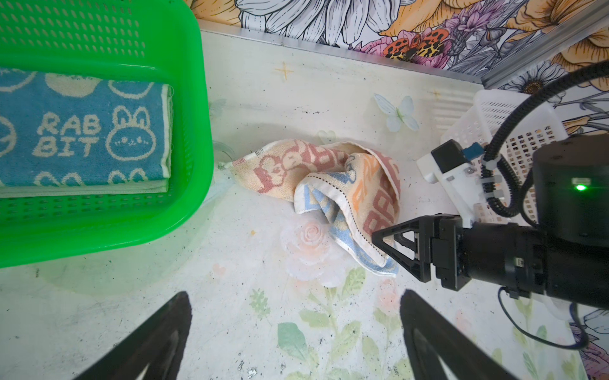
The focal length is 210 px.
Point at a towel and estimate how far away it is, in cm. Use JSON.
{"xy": [85, 129], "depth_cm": 24.3}
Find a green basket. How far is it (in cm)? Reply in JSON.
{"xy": [127, 40], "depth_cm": 26.4}
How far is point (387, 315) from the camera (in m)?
0.325
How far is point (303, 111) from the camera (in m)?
0.371
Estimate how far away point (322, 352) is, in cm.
28.2
